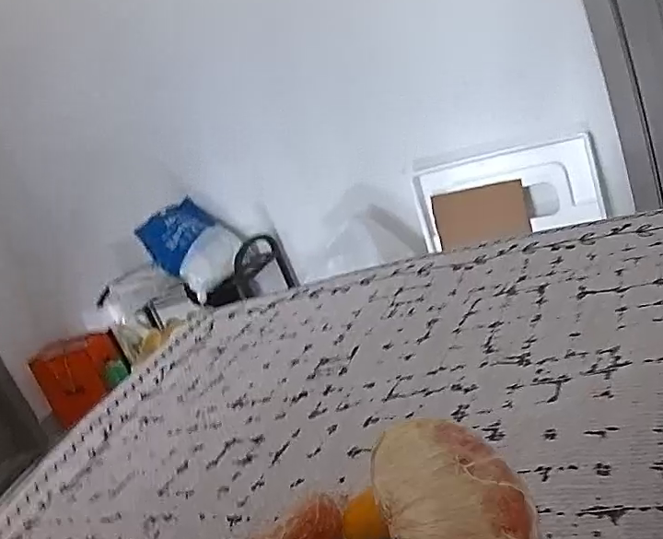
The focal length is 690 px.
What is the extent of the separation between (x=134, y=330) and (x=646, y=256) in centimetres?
197.4

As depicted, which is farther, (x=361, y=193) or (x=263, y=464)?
(x=361, y=193)

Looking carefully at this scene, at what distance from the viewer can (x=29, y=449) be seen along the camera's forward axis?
264.6cm

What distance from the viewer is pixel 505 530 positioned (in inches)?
4.73

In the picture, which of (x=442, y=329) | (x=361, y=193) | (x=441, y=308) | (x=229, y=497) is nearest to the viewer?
(x=229, y=497)

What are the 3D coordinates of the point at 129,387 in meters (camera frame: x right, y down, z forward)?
(-0.160, 0.086, 0.518)

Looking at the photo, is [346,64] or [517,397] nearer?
[517,397]

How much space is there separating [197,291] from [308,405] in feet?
5.23

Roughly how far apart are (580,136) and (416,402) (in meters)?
1.42

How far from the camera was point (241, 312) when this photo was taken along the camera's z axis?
56.9 cm

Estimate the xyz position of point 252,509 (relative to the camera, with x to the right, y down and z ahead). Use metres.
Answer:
(-0.036, 0.101, 0.284)

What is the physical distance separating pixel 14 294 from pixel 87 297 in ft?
1.38

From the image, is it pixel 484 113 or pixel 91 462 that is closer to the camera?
pixel 91 462

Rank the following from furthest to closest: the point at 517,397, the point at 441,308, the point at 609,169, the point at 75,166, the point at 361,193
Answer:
the point at 75,166, the point at 361,193, the point at 609,169, the point at 441,308, the point at 517,397

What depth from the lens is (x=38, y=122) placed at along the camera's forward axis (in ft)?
7.26

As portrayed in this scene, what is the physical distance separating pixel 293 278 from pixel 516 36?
3.120 ft

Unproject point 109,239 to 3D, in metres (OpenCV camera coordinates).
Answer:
(-0.773, -0.125, 2.305)

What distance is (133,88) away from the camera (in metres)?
2.03

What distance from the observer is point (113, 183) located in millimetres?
2206

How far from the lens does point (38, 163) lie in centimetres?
228.8

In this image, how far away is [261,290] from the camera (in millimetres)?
2045

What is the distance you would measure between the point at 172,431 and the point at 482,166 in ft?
4.61

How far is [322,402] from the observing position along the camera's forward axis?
1.166 feet
